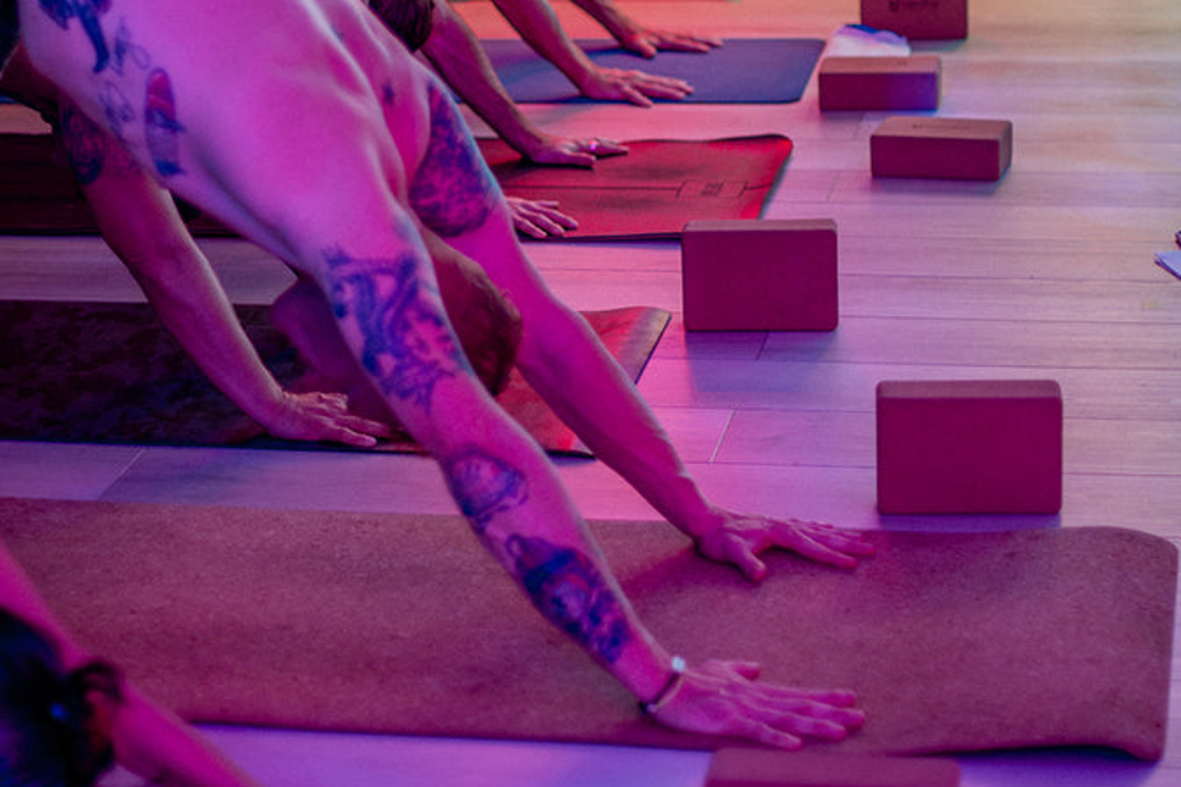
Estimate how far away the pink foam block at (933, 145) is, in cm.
403.5
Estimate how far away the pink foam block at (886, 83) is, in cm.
461.3
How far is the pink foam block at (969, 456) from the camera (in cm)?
250.6
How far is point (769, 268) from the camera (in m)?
3.209
